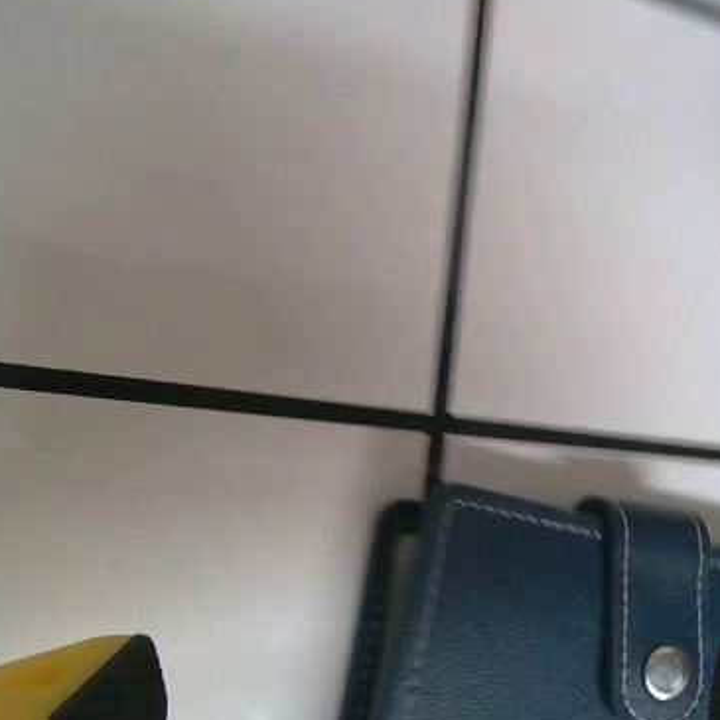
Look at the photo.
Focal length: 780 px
Q: Sighting down the gripper, is the holder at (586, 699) within 20 mm of that line?
A: no
Q: Along the line the hand is pointing, how far ahead of the fingertips does the holder lie? No need to be exact.
A: The holder: 35 mm.
Q: Looking down from my wrist, is the metal snap off to my left?
A: no
Q: How far does the arm still need to advance before the fingertips are even with the metal snap? No need to be exact.
A: 39 mm along the approach axis.
